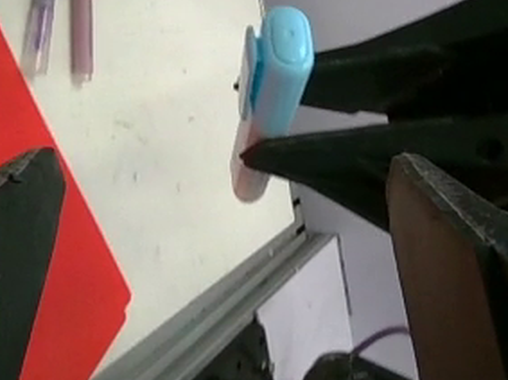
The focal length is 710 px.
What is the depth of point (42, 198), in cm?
14.2
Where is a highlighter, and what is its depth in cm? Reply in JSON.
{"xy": [275, 72], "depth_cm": 20.3}
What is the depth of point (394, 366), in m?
0.759
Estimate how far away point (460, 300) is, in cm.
9.9
